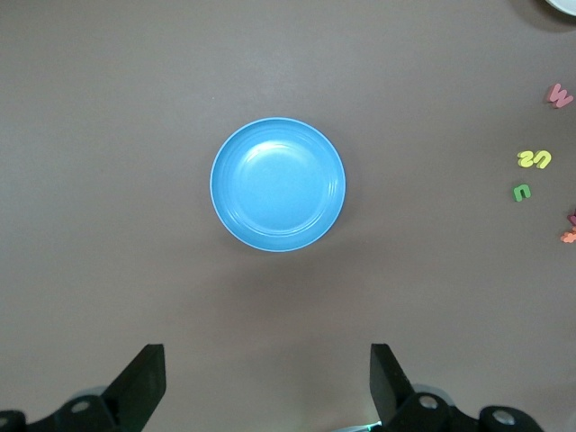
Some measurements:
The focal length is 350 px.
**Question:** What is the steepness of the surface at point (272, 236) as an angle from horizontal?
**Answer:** about 24 degrees

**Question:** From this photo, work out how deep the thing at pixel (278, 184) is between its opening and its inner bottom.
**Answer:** about 0.7 in

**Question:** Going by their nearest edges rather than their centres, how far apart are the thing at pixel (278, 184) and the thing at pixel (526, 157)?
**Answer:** about 10.6 in

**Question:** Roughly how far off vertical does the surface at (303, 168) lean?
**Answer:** about 88 degrees

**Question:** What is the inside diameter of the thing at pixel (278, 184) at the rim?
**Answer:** about 7.3 in

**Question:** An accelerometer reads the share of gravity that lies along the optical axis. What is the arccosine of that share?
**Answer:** about 12 degrees

